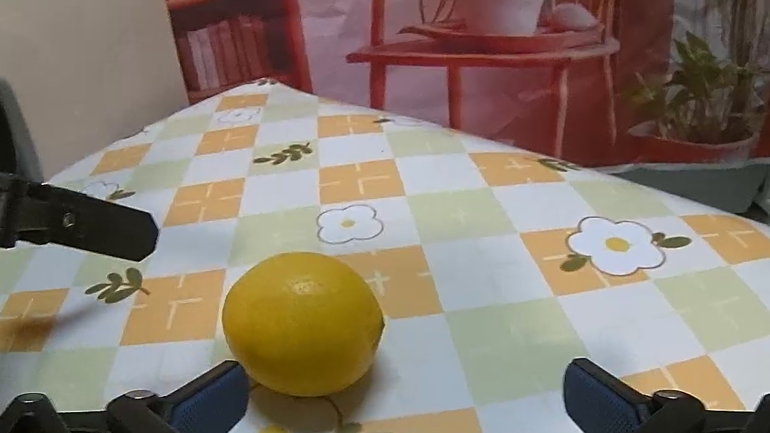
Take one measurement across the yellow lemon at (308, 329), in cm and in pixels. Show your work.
True span ≈ 5.7 cm
Edge pixels: (258, 264), (351, 385)
Span in pixels = sqrt((351 - 258)^2 + (385 - 264)^2) = 153 px
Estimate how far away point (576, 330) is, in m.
0.22
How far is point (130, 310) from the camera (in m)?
0.25
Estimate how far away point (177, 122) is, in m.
0.48
